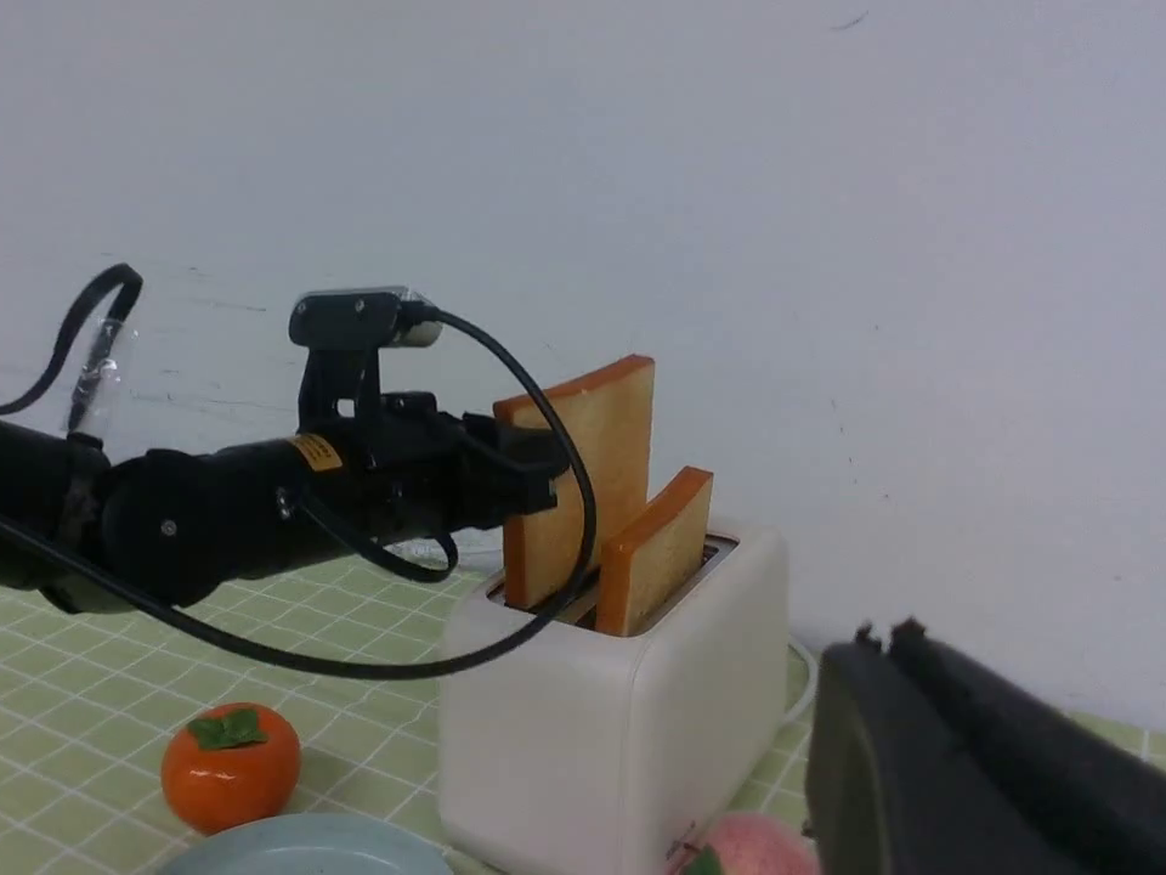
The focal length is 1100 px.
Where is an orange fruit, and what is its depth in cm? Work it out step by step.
Position in the image: (233, 755)
Edge pixels: (162, 786), (299, 745)
Apparent span = sqrt((299 - 162)^2 + (786 - 745)^2) = 143 px
Real span: about 8.3 cm
Depth = focal length * real span / apparent span = 1100 * 8.3 / 143 = 63.8 cm
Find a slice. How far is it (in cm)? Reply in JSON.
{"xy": [650, 563], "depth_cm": 55.1}
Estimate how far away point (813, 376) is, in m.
0.804
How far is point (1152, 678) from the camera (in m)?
0.738
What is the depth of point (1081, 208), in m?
0.680
